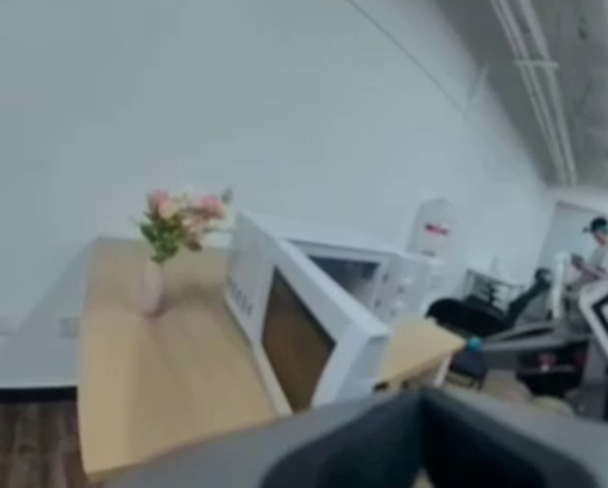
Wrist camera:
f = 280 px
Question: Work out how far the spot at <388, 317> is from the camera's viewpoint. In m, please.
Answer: 0.8

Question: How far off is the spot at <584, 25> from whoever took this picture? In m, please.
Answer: 1.6

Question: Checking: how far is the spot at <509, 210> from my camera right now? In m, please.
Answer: 3.1

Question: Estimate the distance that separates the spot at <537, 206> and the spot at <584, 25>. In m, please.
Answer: 3.2

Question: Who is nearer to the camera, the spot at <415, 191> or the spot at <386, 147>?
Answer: spot at <386, 147>

